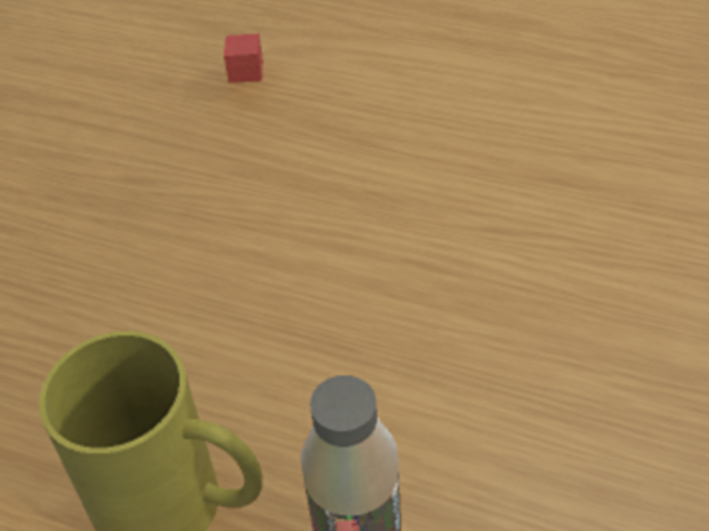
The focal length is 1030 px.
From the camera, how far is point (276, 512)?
599 millimetres

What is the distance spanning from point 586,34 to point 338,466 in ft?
1.770

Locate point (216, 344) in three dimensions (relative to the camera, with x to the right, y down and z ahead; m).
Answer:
(-0.091, 0.052, 0.681)

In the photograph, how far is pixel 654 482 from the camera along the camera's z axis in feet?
1.964

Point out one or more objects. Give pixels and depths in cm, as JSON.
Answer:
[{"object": "bottle", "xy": [352, 488], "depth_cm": 48.3}, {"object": "mug", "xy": [154, 472], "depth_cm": 52.3}, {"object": "cube", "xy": [244, 58], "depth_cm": 84.6}]

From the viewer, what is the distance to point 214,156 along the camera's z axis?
0.804 m

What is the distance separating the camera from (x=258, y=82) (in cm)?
86.3

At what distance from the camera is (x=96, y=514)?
1.813ft

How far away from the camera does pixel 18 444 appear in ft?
2.095

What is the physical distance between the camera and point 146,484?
526 mm

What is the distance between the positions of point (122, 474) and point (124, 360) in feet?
0.233

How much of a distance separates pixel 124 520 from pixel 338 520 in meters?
0.122

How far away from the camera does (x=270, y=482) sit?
612 millimetres

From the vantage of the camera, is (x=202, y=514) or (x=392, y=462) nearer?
(x=392, y=462)

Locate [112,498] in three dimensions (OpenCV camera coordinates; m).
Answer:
(-0.123, 0.118, 0.530)

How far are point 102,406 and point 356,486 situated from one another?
0.174 metres
